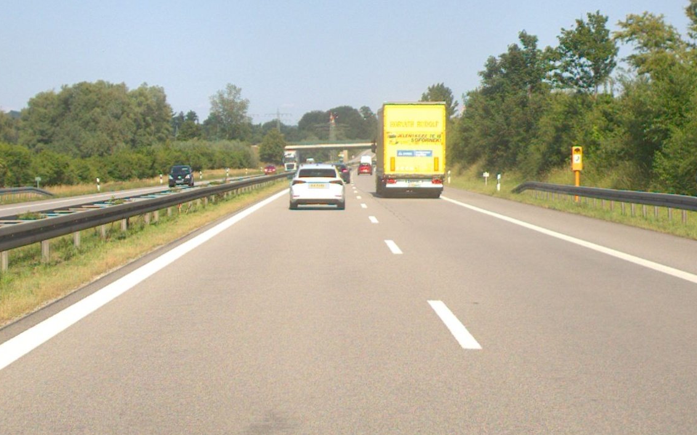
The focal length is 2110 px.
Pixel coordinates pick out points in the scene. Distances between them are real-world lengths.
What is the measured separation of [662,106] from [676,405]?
66.0m

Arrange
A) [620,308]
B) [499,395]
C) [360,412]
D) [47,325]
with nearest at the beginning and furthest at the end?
[360,412]
[499,395]
[47,325]
[620,308]

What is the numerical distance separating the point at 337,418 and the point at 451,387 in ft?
6.00

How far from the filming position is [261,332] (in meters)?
18.2

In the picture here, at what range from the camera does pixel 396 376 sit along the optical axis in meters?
14.7

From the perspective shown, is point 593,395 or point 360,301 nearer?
point 593,395

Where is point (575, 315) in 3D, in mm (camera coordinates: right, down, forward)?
(2205, 948, 20498)

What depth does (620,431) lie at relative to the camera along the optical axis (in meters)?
11.8

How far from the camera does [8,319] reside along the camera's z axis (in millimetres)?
19419

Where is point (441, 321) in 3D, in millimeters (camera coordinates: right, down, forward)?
(864, 957, 19574)

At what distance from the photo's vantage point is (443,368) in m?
15.3

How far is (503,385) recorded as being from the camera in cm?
1403

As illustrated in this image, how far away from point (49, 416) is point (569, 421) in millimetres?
3014

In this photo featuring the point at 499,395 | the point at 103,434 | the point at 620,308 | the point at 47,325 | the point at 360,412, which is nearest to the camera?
the point at 103,434

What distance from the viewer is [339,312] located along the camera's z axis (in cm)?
2071

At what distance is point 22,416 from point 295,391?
2.17 meters

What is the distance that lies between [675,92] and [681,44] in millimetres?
6034

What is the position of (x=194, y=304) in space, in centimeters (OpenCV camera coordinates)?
(-158, 89, 2170)

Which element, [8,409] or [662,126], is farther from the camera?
[662,126]

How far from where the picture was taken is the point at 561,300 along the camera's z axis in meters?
22.6

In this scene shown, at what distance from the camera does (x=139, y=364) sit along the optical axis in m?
15.3

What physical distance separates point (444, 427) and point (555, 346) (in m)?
5.29

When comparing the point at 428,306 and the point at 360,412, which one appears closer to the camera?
the point at 360,412
